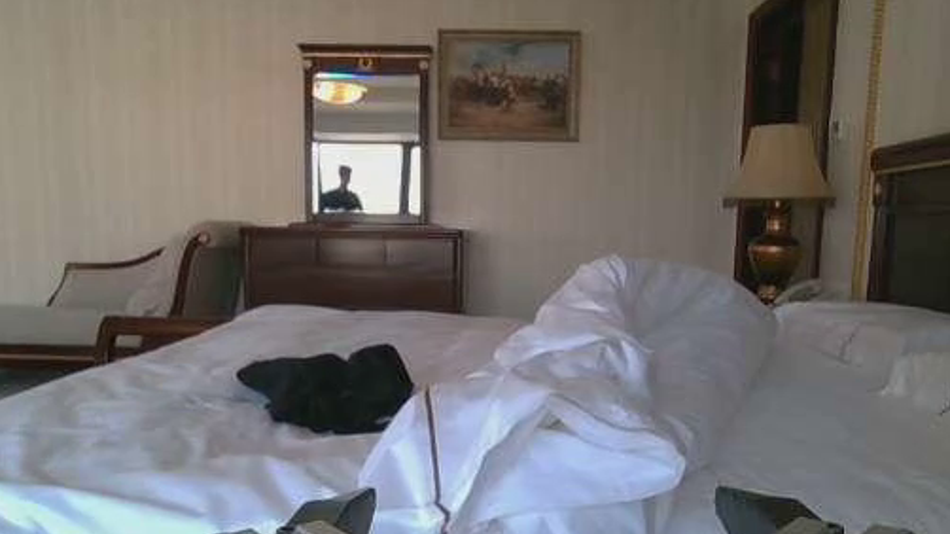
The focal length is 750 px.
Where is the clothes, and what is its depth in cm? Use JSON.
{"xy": [330, 389], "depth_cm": 114.0}
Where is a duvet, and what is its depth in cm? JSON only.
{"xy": [598, 381], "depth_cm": 74.3}
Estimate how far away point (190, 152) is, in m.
4.27
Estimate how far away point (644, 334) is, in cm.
119.0
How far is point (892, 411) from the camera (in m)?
1.38
